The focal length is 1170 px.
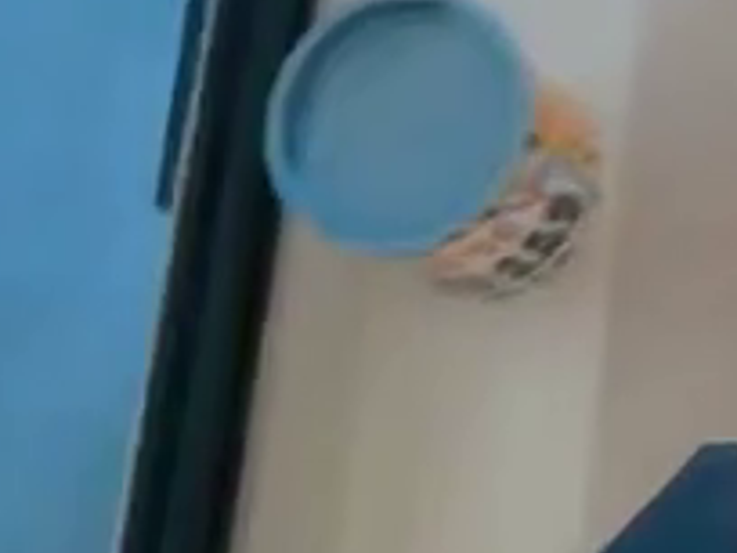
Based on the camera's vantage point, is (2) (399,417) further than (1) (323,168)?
Yes

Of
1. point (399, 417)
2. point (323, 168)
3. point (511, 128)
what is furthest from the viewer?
point (399, 417)

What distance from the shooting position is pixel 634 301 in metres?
0.301

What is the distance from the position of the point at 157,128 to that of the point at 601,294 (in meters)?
1.187

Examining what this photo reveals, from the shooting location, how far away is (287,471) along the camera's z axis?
33.7 cm

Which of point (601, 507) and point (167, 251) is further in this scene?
point (167, 251)

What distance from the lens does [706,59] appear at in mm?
304

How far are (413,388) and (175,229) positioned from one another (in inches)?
3.18

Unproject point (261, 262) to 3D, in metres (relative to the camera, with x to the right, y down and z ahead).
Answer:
(-0.028, -0.004, 0.350)

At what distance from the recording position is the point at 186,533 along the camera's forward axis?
334mm

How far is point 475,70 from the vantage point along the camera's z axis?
273 mm

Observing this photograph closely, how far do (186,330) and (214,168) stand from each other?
4.6 centimetres

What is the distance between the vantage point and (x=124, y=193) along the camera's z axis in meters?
1.443

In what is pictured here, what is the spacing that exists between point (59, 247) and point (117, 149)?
0.422 ft

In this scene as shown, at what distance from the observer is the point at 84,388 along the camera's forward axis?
140.2 cm

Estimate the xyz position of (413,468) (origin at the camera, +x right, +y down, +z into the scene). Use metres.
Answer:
(0.013, 0.051, 0.320)

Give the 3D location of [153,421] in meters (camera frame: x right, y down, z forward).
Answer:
(-0.055, 0.039, 0.340)

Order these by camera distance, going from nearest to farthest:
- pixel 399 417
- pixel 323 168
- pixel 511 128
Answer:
pixel 511 128
pixel 323 168
pixel 399 417

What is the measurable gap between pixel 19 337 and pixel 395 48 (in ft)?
4.074

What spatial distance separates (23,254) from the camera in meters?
1.486

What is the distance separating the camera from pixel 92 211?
145.5 centimetres

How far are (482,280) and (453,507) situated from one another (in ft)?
0.201
